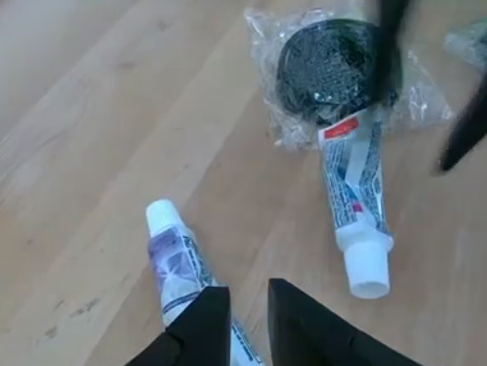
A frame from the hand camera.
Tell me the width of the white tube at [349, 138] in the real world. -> 23 millimeters.
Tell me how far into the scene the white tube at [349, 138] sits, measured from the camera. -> 202 millimeters.
